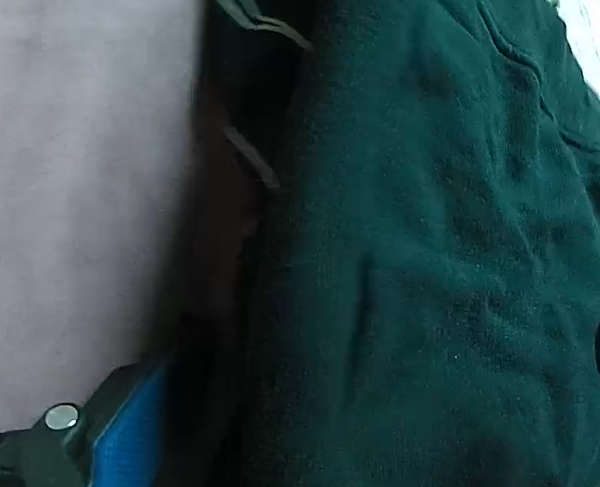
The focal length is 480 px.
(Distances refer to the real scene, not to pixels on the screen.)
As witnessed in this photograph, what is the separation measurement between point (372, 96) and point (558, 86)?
17.0 centimetres

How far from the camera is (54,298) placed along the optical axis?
0.087m

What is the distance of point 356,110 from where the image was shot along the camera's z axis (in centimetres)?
9.3

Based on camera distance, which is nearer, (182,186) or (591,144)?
(182,186)

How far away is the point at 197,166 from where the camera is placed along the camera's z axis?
0.112 m

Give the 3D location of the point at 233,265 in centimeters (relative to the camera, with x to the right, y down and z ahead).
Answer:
(-1.6, 0.6, 11.6)

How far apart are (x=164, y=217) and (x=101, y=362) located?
0.114 feet

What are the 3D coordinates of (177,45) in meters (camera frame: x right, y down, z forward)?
(-0.032, -0.047, 0.110)

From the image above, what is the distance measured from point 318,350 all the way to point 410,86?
6.4cm

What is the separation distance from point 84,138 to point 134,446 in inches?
2.42

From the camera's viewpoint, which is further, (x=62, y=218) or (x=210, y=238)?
(x=210, y=238)

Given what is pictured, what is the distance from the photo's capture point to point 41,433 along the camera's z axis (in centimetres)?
7.0

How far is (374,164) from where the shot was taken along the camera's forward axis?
0.312 feet

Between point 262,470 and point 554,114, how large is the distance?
20.6cm

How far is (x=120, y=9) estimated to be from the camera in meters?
0.099

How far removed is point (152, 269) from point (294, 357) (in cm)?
4.2

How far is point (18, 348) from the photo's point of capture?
81 millimetres

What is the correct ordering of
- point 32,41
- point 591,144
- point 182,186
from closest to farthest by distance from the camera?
point 32,41 < point 182,186 < point 591,144

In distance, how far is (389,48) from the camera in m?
0.100

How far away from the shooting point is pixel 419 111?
4.20 inches

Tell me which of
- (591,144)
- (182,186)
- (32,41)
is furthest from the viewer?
(591,144)

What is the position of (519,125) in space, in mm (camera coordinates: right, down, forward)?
(81, -43, 161)
